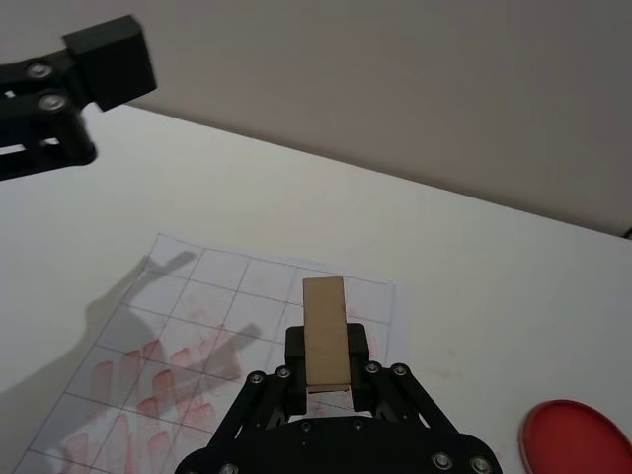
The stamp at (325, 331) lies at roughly 16.5 centimeters from the camera.
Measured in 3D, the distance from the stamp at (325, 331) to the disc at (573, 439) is 19.4 centimeters.
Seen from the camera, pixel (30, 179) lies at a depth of 35.7 centimeters.
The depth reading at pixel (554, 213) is 35.3 centimeters.
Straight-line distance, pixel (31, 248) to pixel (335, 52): 29.9 centimeters.
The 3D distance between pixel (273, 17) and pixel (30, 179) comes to 26.6 centimeters.
